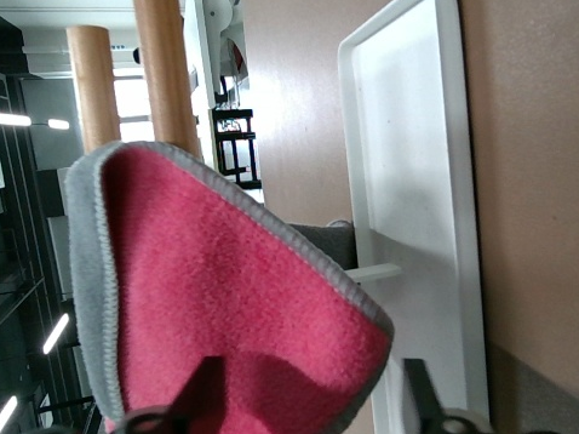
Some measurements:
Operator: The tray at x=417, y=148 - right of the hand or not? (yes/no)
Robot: yes
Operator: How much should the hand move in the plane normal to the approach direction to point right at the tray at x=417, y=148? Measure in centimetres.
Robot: right: 4 cm / up: 8 cm
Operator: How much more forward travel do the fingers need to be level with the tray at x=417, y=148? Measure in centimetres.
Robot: approximately 4 cm
